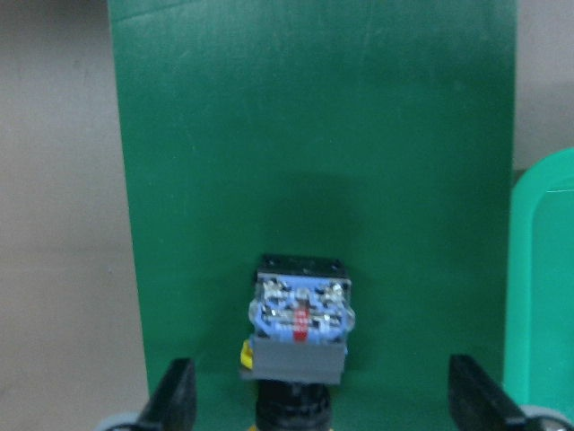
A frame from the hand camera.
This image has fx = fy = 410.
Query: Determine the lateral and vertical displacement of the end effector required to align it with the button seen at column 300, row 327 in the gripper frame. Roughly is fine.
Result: Left: 1 cm; up: 2 cm
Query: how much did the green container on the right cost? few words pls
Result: Can't tell from the photo.
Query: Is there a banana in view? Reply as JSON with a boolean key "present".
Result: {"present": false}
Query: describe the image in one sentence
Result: A small device with black, grey and translucent blue parts lies on a green mat, with part of a lighter green container at the right and dark gripper tips at the bottom edge.
